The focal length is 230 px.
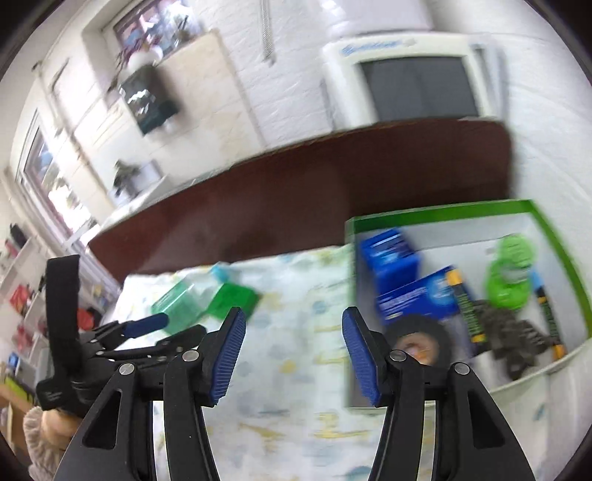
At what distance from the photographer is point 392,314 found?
0.212 meters

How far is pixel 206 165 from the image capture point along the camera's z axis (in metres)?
0.788

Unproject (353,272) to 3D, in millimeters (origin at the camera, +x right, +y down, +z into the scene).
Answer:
(56, 18, 210)

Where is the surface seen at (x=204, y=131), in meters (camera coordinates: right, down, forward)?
(-0.323, -0.436, 0.687)

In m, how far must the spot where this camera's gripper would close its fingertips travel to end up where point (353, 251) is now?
0.130

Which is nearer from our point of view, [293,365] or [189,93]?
[293,365]

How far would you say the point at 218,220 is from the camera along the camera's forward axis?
300mm

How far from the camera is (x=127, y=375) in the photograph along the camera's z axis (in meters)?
0.059

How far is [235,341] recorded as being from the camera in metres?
0.100

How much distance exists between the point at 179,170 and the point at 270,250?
2.369ft

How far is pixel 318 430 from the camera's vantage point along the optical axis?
0.169 metres

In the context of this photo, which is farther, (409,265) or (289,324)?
(289,324)

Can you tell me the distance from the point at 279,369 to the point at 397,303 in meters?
0.148

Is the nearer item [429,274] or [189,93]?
[429,274]

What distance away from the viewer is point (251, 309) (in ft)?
0.992

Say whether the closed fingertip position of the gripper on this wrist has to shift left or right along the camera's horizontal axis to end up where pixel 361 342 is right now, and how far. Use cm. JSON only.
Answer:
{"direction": "right", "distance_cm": 2.5}

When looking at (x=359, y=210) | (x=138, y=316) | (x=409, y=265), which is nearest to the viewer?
(x=409, y=265)

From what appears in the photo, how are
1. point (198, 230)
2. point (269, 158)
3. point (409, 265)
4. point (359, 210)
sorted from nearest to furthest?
point (409, 265)
point (269, 158)
point (359, 210)
point (198, 230)

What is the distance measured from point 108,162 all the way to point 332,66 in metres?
1.091

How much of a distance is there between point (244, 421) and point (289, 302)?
16.1cm

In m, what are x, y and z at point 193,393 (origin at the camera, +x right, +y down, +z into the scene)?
(-0.034, 0.047, 0.060)

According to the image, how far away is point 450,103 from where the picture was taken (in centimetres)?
18.7

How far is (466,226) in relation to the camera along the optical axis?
0.229 metres

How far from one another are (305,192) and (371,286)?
0.134m

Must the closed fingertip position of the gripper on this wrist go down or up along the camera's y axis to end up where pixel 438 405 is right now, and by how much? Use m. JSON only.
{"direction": "down", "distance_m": 0.016}

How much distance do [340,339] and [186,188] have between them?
0.875 feet

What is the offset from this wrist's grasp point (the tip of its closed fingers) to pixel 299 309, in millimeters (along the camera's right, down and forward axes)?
(6, 35, 152)
